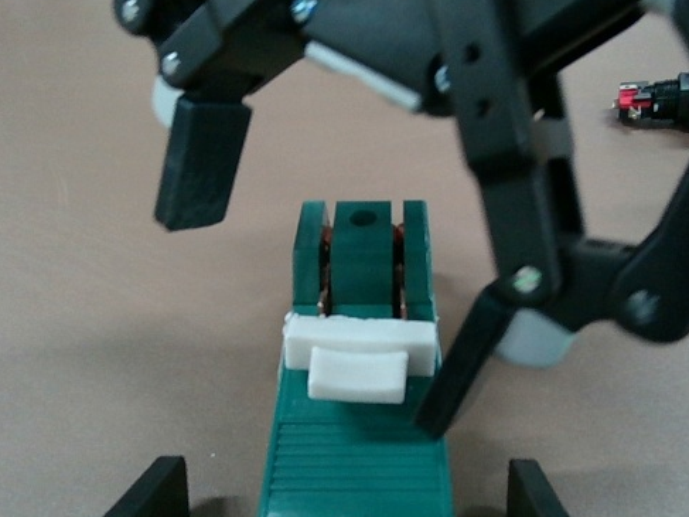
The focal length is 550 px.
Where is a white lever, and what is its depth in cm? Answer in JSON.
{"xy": [355, 360], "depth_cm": 13.2}
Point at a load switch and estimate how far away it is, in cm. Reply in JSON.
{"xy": [355, 428], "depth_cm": 13.3}
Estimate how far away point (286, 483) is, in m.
0.123
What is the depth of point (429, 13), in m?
0.101
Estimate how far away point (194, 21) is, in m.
0.126
